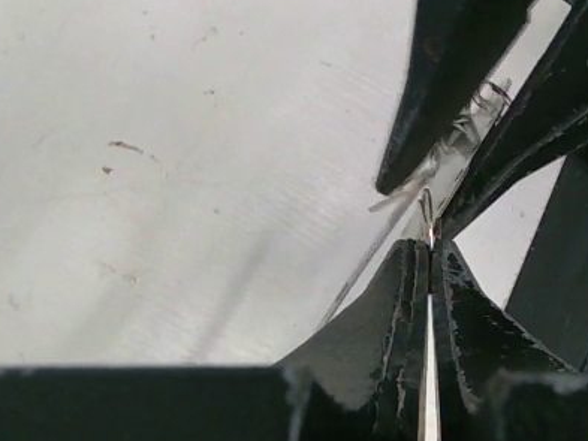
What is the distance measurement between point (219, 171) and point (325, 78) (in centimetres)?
8.9

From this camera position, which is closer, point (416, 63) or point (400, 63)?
point (416, 63)

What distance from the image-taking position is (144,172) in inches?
14.77

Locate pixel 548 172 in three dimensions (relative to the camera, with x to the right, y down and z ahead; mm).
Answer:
(168, -31, 410)

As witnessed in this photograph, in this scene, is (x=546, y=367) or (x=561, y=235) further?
(x=561, y=235)

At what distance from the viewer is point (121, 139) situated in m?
0.380

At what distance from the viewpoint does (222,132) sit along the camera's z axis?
0.388m

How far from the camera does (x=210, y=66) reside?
399mm

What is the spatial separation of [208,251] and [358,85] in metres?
0.138

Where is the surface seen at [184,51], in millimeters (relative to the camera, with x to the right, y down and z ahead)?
(-63, -100, 400)

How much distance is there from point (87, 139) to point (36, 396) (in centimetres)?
35.7

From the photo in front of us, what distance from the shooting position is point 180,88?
39.2cm

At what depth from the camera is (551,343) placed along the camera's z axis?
0.378m

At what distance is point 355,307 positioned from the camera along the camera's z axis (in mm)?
103

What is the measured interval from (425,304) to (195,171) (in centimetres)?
29.0

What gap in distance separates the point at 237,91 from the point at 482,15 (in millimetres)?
263

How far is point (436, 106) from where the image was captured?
0.550ft

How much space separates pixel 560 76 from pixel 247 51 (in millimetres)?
296

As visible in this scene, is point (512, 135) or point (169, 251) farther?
point (169, 251)

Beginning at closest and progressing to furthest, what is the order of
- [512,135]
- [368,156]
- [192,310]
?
[512,135], [192,310], [368,156]

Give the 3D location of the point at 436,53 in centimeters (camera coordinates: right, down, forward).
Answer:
(3.4, -4.0, 15.0)

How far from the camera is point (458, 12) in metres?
0.140

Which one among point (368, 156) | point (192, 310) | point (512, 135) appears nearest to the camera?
point (512, 135)
